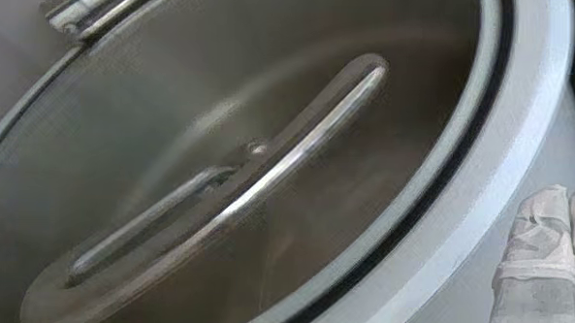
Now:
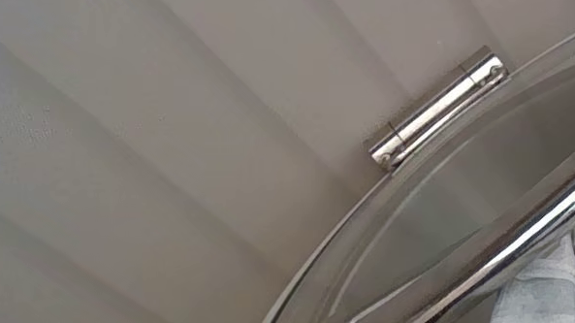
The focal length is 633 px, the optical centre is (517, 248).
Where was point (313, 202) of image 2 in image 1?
out of view
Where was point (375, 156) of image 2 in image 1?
[54, 23]
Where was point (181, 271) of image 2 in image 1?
out of view
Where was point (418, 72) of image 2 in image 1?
out of view
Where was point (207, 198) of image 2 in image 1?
out of view
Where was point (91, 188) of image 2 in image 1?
out of view
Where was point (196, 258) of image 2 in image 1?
out of view
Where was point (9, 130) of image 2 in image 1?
out of view
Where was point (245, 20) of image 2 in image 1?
out of view
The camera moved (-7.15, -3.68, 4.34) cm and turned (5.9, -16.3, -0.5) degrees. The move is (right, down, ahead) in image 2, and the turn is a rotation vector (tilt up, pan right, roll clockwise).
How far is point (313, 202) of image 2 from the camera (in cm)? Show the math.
In image 1: out of view, so can't triangulate
Estimated depth ≈ 44.8 cm
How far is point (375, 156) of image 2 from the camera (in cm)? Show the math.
In image 1: (54, 23)
Lens distortion: too large to triangulate
Estimated depth ≈ 43.1 cm
